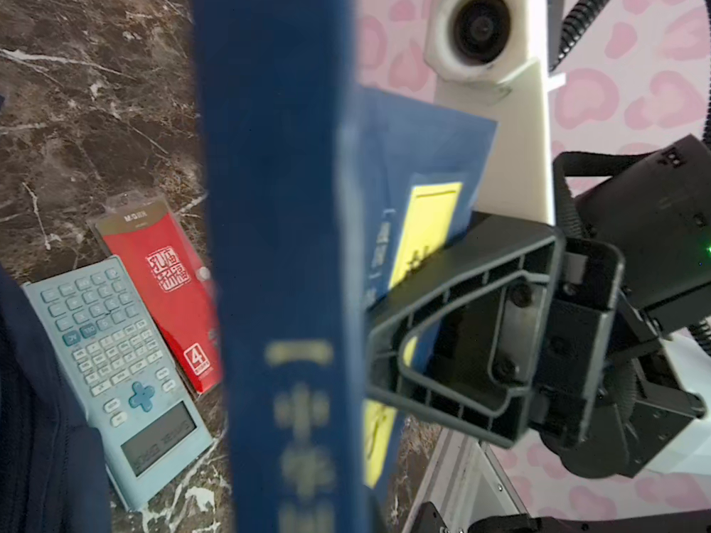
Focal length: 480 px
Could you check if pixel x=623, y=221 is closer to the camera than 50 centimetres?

Yes.

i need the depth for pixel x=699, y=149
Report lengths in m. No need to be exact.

0.21

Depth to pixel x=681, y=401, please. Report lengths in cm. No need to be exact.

26

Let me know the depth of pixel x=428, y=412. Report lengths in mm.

132

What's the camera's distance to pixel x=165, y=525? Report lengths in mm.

342

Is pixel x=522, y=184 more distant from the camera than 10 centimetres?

Yes.

